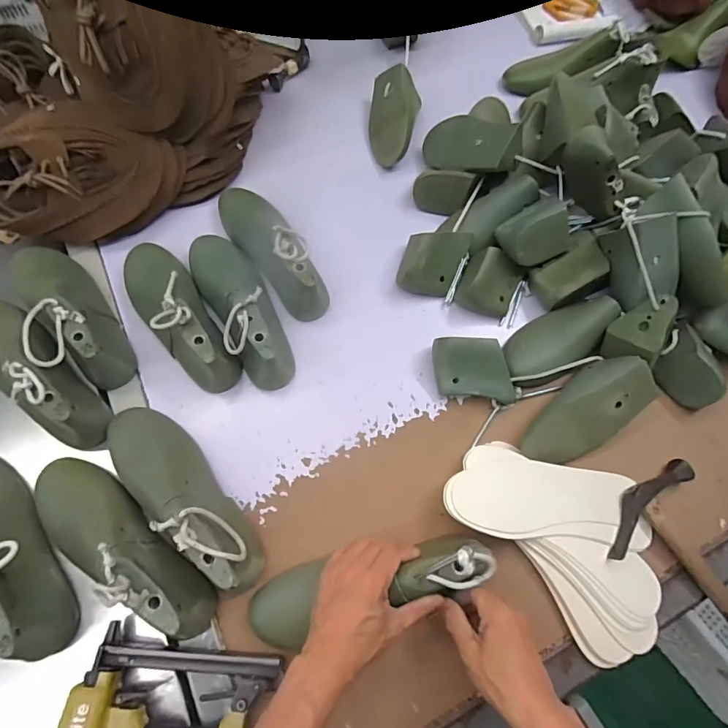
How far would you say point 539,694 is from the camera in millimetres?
361

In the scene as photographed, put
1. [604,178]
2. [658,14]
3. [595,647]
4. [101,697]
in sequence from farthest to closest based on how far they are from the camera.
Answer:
[658,14], [604,178], [595,647], [101,697]

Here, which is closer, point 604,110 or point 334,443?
point 334,443

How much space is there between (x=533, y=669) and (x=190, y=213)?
71.4 cm

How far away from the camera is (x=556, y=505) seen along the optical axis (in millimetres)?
516

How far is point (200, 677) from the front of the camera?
1.483 ft

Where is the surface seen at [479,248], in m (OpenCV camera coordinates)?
(0.173, -0.173, 0.657)

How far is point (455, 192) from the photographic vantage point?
68.2cm

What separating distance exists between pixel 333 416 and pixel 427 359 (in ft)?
0.505

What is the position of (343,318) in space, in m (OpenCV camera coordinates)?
(-0.029, -0.065, 0.626)

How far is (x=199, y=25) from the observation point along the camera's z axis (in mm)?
587

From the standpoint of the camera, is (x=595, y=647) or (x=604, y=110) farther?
(x=604, y=110)

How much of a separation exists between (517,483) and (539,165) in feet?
1.616

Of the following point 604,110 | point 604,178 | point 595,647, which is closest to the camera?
point 595,647

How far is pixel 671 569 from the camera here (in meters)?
0.510

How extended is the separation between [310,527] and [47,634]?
269 mm

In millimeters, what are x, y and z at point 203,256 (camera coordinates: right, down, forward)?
(-229, -154, 624)

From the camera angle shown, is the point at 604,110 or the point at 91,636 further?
the point at 604,110

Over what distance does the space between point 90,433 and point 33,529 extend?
111 mm

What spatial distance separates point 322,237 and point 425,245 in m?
0.171

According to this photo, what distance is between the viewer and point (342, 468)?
21.39 inches

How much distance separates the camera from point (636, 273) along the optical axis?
0.568 metres

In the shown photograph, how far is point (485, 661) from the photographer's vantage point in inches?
15.21
